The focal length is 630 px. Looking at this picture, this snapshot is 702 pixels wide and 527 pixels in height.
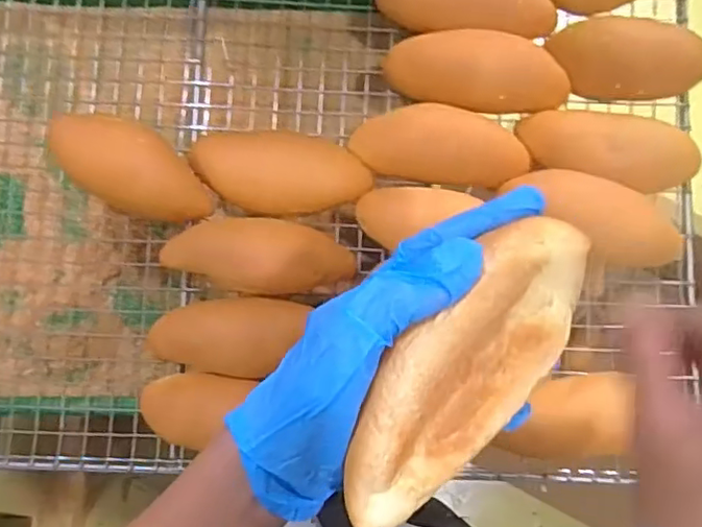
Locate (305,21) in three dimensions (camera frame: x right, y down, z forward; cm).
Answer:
(-4.8, -25.0, 68.8)

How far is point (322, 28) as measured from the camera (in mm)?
678

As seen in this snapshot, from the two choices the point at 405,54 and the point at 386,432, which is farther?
the point at 405,54

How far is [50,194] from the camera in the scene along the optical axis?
2.088ft

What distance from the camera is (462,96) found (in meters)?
0.54

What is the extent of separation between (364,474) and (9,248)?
1.699 ft

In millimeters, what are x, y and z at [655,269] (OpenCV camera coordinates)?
(268, 7, 553)

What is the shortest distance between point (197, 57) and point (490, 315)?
1.436ft

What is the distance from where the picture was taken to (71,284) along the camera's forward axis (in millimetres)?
620

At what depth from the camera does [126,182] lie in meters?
0.52

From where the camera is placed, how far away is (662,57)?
565 millimetres

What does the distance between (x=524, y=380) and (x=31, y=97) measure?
1.901ft

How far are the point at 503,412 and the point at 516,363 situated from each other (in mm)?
22

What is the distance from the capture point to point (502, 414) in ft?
0.85

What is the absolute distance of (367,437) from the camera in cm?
24.7

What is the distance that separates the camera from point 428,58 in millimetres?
534

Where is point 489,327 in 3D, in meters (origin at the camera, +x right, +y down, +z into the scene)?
(0.055, 0.026, 0.248)

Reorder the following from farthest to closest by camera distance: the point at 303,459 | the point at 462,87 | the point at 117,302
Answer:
the point at 117,302
the point at 462,87
the point at 303,459

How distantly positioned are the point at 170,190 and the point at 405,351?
1.135 ft

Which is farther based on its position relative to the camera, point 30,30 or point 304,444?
point 30,30

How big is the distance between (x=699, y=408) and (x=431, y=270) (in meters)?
0.12

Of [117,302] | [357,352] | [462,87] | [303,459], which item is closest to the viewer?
[357,352]
